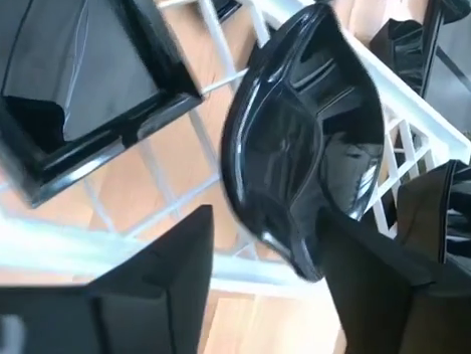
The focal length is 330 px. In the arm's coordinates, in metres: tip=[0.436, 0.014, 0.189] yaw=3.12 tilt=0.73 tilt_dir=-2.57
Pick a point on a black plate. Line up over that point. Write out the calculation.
Black plate: pixel (57, 62)
Where the gripper would land: (256, 228)
Gap right in the image ≈ -0.058 m
Gap up in the image ≈ 0.052 m
Image right, in the arm's axes = (cos(yaw), sin(yaw)) = (cos(3.12), sin(3.12)) = (-1.000, 0.022)
Image up, in the arm's axes = (-sin(yaw), cos(yaw)) = (-0.022, -1.000)
Move = gap right * image right + gap up * image up = -0.058 * (-1.000, 0.022) + 0.052 * (-0.022, -1.000) = (0.057, -0.053) m
Goal = tip + move = (0.436, 0.014) + (0.057, -0.053) = (0.493, -0.039) m
Distance to move = sqrt(0.057^2 + (-0.053)^2) = 0.078 m
Lined up already (within 0.02 m)? 0.078 >= 0.02, so no
